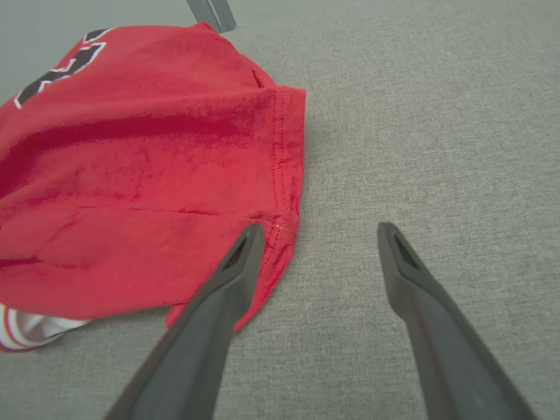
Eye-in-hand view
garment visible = Yes.
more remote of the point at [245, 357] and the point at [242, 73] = The point at [242, 73].
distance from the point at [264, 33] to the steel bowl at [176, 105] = Not in the image.
